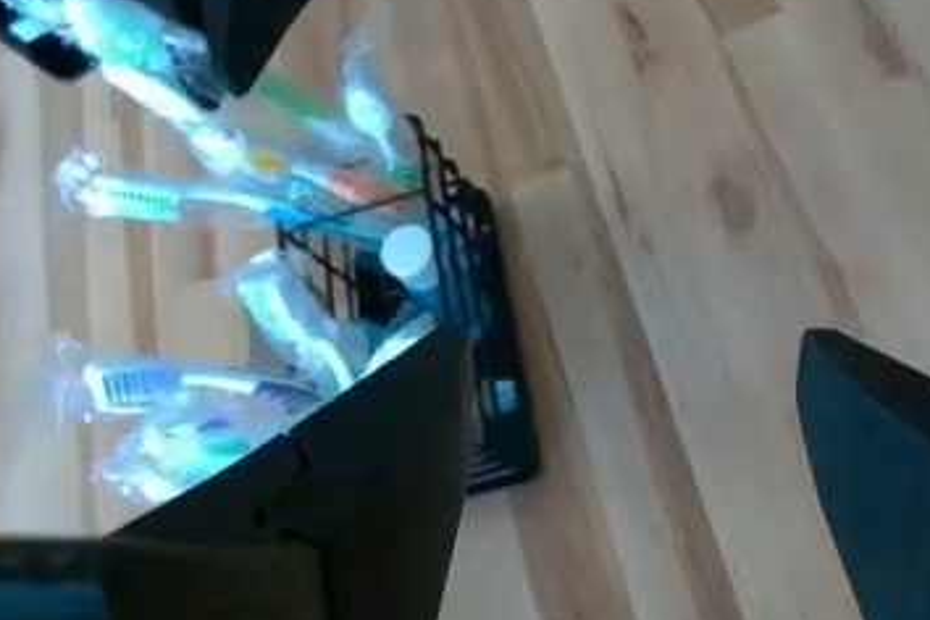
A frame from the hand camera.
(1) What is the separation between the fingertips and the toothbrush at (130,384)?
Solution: 21 centimetres
